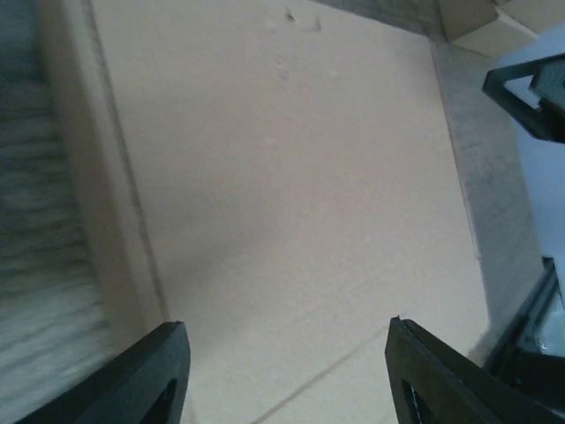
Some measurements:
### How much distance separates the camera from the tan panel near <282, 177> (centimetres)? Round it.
16

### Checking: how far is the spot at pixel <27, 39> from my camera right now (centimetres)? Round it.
15

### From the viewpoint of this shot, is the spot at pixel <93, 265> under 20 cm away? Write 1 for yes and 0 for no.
1

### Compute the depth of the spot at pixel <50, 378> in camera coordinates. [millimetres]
141

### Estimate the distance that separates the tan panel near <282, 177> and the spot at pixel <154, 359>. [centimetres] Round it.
10

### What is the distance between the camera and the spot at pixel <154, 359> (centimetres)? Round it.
7

